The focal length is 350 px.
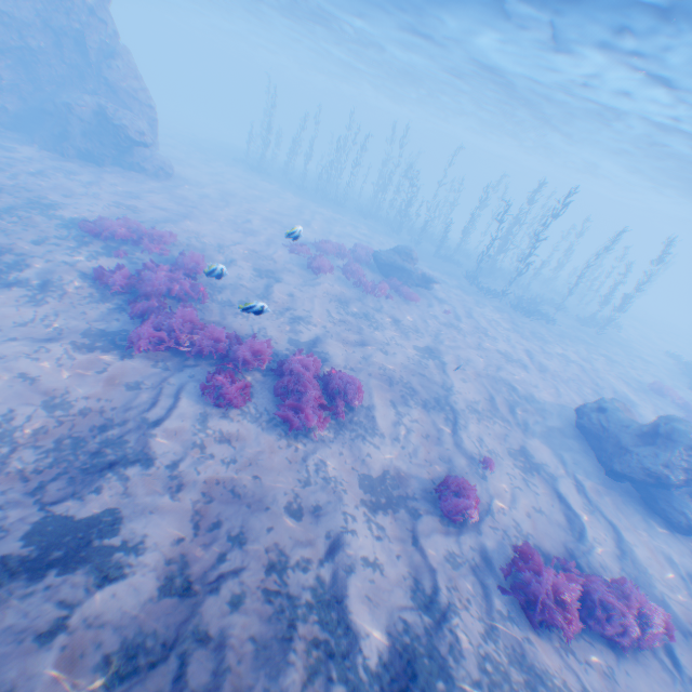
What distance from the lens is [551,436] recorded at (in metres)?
11.9

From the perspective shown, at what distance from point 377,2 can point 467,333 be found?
1954cm

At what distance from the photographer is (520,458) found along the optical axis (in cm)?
1023

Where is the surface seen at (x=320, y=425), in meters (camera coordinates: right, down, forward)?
(-0.61, 1.90, 8.28)

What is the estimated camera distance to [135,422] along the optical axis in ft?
22.7

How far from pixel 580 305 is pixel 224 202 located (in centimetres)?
3412

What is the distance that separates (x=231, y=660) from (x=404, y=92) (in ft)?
174

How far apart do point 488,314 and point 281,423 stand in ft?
56.4

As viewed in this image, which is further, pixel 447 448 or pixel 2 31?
pixel 2 31

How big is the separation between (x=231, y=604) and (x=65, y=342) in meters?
7.11

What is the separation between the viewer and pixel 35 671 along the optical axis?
3.12m

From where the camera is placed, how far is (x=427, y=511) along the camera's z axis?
748 centimetres

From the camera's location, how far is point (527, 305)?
26.4 metres

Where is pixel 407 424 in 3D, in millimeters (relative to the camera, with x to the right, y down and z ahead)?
(1726, 2214, 9773)

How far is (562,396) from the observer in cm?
1499

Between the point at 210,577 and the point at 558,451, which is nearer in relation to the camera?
the point at 210,577

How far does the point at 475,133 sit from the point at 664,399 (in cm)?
4838

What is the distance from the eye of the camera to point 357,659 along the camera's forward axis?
421 centimetres

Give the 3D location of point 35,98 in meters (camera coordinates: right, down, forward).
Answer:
(-17.39, -13.82, 19.36)

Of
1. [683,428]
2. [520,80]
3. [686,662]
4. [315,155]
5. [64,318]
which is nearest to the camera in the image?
[686,662]

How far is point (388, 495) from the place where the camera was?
7473 millimetres

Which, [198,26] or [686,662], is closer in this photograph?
[686,662]

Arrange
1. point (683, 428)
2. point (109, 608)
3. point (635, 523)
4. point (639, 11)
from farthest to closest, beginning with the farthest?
point (639, 11), point (683, 428), point (635, 523), point (109, 608)
